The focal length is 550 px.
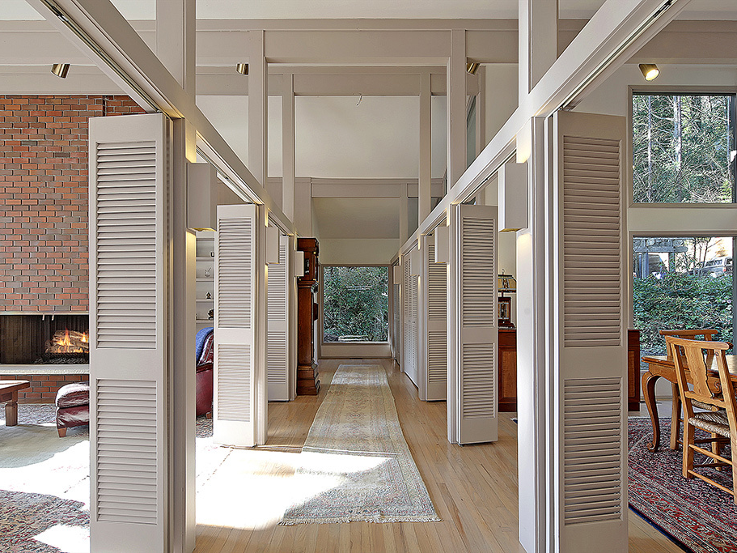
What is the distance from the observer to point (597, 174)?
2502mm

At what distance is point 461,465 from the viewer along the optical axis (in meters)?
4.02

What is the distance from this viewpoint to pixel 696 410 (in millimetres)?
6013

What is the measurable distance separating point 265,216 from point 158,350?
253cm

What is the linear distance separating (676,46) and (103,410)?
5294 millimetres

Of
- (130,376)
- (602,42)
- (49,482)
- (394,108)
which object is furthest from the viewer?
(394,108)

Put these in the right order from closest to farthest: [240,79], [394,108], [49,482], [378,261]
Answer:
[49,482], [240,79], [394,108], [378,261]

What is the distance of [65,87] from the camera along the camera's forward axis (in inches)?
239

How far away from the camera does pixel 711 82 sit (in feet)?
23.3

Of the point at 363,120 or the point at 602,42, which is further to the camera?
the point at 363,120

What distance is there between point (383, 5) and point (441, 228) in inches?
80.5

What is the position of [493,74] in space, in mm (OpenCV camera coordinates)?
(1675, -2689, 7295)

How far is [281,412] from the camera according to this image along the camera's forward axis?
19.7ft

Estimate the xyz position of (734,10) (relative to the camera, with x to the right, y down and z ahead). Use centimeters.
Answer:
(316, -230, 472)

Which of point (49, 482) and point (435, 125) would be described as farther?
point (435, 125)

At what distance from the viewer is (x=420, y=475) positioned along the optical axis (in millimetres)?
3738

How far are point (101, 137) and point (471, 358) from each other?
3.32 m

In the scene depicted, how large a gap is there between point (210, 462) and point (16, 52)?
383cm

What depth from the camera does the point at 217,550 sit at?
2.61m

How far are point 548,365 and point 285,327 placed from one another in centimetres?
481

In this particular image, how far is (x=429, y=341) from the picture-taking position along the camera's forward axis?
662 cm

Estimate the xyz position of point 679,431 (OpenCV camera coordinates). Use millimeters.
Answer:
(2679, 1339, 4717)

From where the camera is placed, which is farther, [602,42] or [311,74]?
[311,74]
